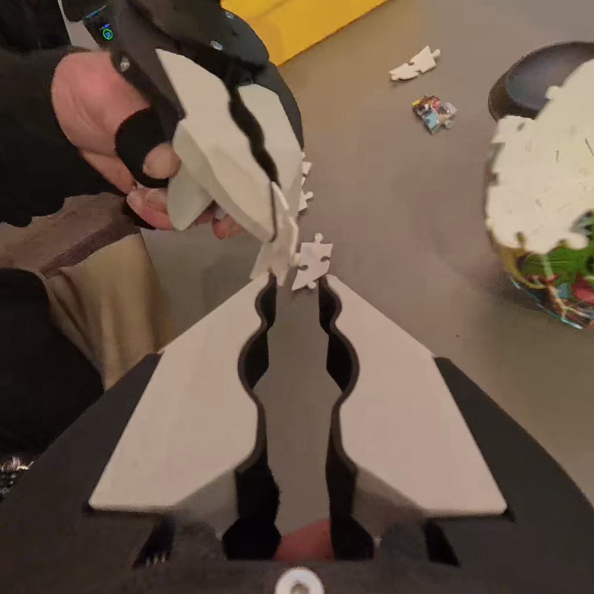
distance from the black round stand at (547,76) to the grey table at (416,305) is roughly 19 cm
The spot at (123,135) lies at a distance from the spot at (451,168) of about 21 cm.
Comparing how far the spot at (482,410) and the grey table at (416,305) are from the camera, the nearer is the spot at (482,410).
